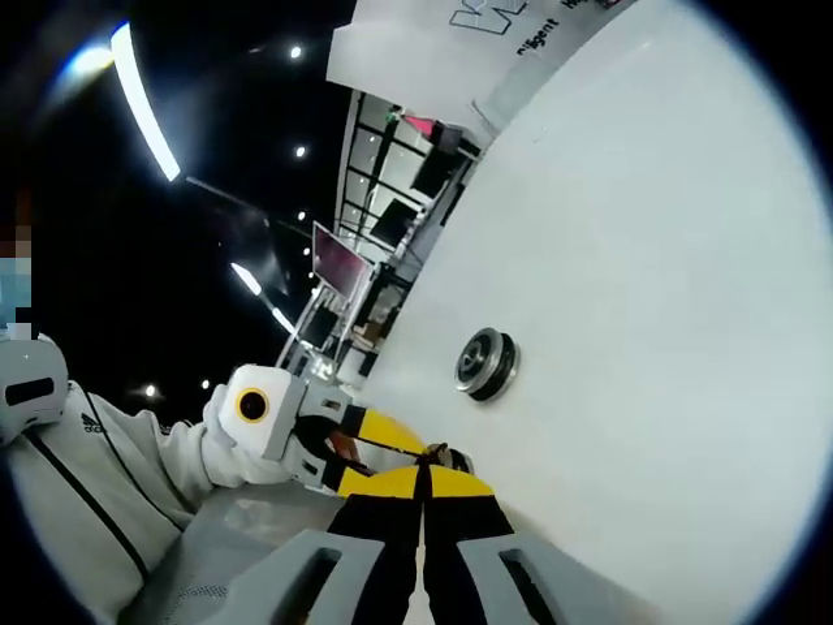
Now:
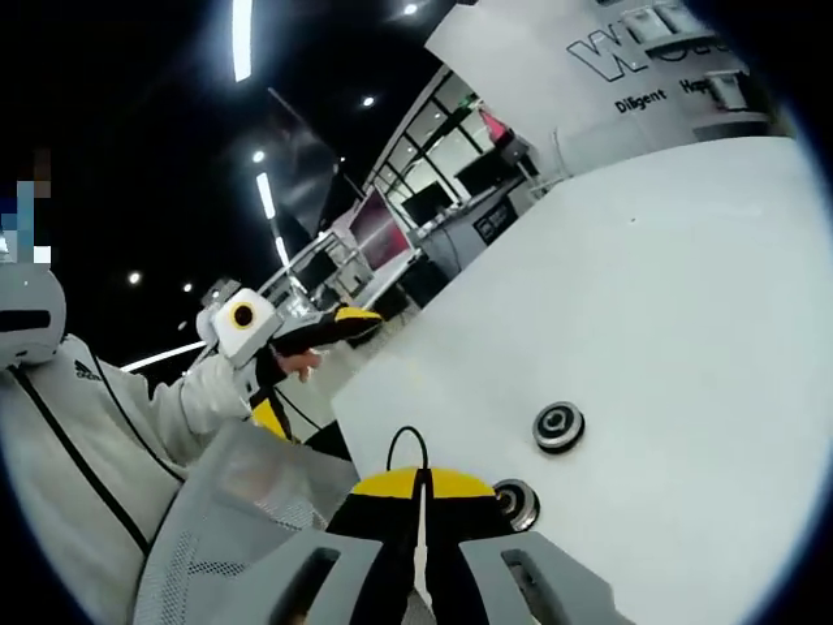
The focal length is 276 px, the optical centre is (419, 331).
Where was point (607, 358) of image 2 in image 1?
[531, 264]
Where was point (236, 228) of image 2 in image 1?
[231, 315]
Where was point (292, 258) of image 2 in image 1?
[296, 323]
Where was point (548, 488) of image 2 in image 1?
[486, 446]
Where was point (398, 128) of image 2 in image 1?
[341, 165]
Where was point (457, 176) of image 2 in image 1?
[413, 186]
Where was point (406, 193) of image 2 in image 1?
[373, 221]
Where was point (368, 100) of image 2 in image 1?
[301, 151]
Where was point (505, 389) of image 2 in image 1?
[448, 352]
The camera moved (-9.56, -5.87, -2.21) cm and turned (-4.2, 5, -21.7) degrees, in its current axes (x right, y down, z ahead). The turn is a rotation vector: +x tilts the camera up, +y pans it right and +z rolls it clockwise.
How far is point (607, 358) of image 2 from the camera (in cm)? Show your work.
Same point in image 1: (531, 264)
Lens distortion: too large to triangulate
Depth by eye ≈ 21.8 cm
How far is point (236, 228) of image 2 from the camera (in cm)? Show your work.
Same point in image 1: (231, 315)
Lens distortion: too large to triangulate
Depth by eye ≈ 286.4 cm
